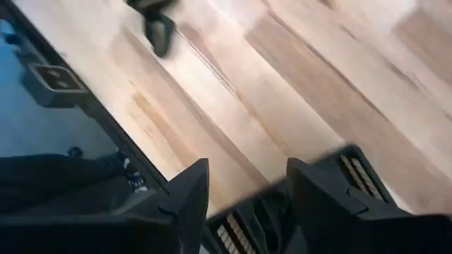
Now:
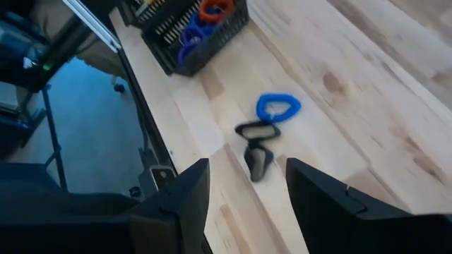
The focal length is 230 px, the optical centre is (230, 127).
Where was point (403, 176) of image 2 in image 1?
[299, 9]
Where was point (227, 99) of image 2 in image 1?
out of view
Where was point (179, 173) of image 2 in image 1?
[79, 75]
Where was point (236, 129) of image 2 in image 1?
[126, 0]
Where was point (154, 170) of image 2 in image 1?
[39, 69]
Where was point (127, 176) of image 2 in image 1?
[61, 138]
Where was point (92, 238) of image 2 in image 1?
on the gripper
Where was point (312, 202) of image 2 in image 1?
on the gripper
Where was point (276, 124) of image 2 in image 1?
out of view
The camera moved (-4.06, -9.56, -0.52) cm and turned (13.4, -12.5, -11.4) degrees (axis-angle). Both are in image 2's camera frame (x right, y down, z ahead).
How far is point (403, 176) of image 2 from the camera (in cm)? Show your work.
In image 1: (299, 9)
Lens distortion: small
Without the rotation = (299, 9) rotated by (-13.4, 12.5, 11.4) degrees = (368, 83)
Parallax in y = 83 - 176 = -93 px
Pixels from centre = 83 - 127 = -44 px
Depth = (focal length × move down - pixels from centre × move ahead) / parallax = (230 × (-9.56) - (-44) × (-0.52)) / (-93) = (-2198.8 - 22.88) / (-93) = -2221.68 / (-93) = 23.9 cm
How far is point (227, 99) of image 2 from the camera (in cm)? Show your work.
In image 1: out of view, so can't triangulate
Depth ≈ 34.2 cm
